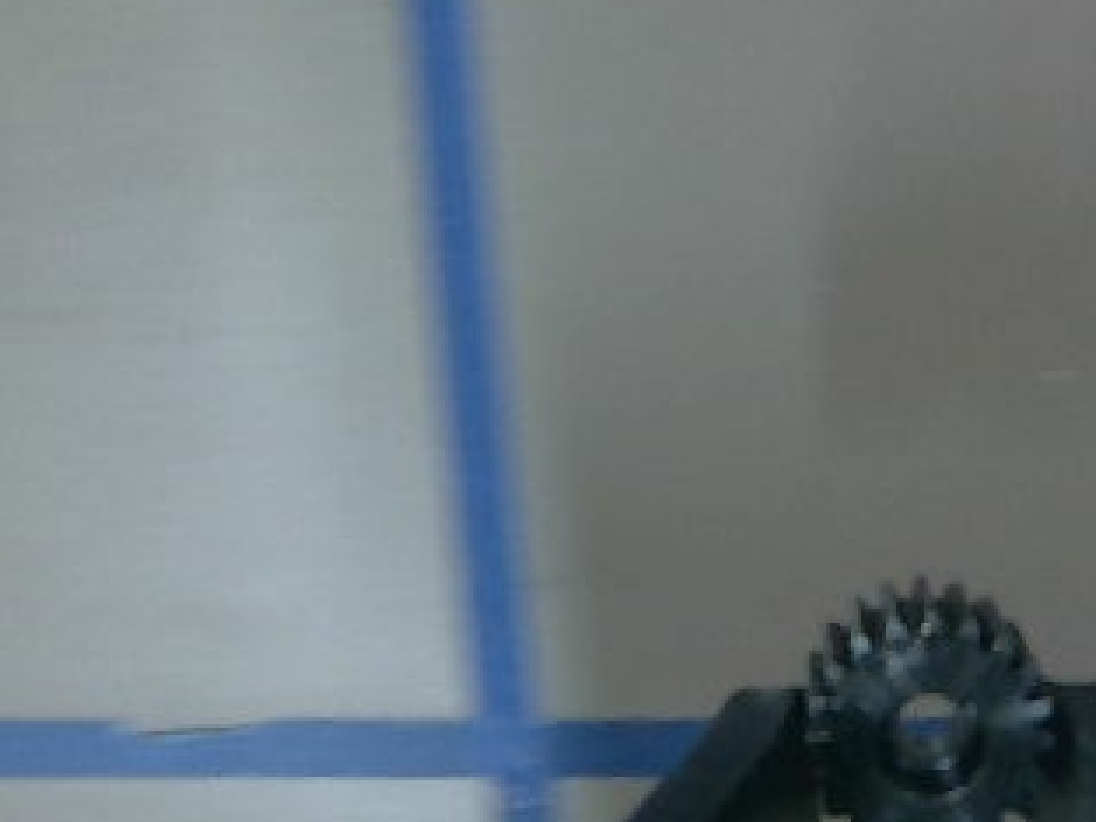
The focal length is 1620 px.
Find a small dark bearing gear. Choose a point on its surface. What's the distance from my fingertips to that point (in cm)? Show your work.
Where the fingertips would meet: at (916, 763), depth ≈ 16.0 cm
Small dark bearing gear: at (933, 708), depth ≈ 14.9 cm
Ahead = object depth - fingertip depth = 14.9 - 16.0 = -1.1 cm
Right of the fingertips ≈ 0.1 cm
Down from the fingertips ≈ -0.9 cm
Straight-line distance = √(ahead² + right² + down²) = √((-1.1)² + 0.1² + (-0.9)²) = 1.4 cm
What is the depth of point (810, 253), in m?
0.247
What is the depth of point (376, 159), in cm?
24.8
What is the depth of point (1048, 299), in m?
0.246
